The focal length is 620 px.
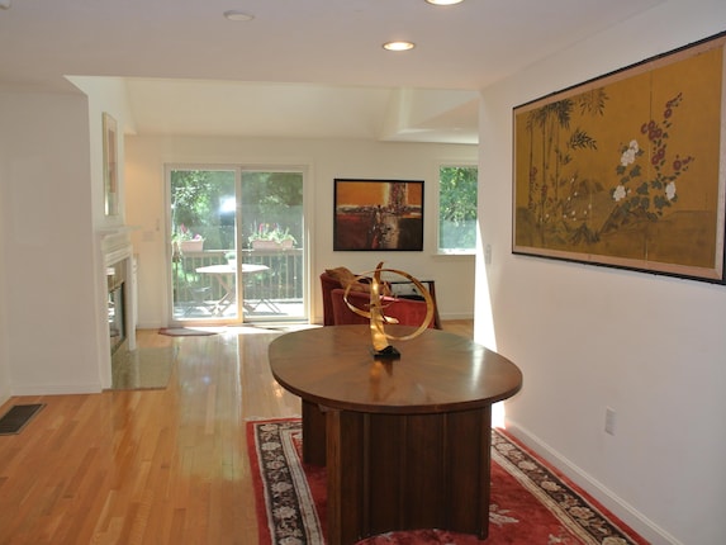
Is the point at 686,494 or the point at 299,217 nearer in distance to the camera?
the point at 686,494

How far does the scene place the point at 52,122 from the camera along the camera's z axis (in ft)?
14.6

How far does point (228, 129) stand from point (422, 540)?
5621mm

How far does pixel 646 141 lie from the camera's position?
2438 mm

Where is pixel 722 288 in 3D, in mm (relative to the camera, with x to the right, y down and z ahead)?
(1221, 54, 2092)

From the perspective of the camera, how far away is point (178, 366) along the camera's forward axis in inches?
212

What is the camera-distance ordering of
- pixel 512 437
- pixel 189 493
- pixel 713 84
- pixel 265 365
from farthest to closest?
pixel 265 365
pixel 512 437
pixel 189 493
pixel 713 84

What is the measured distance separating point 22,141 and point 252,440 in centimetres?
274

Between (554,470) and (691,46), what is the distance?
6.82 feet

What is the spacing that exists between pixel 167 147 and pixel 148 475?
4.84 m

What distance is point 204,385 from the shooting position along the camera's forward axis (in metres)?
4.81

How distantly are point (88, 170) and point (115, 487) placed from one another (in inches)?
98.4

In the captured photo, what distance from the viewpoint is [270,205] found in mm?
7443

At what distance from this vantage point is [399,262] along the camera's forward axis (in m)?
7.74

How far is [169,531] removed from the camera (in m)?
2.58

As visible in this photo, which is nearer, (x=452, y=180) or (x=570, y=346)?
(x=570, y=346)

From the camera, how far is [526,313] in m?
3.52

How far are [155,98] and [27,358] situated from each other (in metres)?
3.16

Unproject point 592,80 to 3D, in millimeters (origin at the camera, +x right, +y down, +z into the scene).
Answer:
(1047, -876, 2815)

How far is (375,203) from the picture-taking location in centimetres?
761

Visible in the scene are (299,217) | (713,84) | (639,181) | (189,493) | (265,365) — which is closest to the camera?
(713,84)

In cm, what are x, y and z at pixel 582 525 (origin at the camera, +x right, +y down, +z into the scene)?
(93, 107, 262)

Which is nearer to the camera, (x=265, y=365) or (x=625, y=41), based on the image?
(x=625, y=41)
